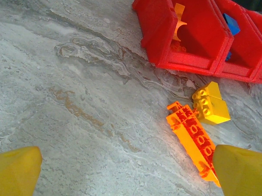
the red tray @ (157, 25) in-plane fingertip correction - 4.5 cm right / 5.1 cm up.
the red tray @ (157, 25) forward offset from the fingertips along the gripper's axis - 19.5 cm.
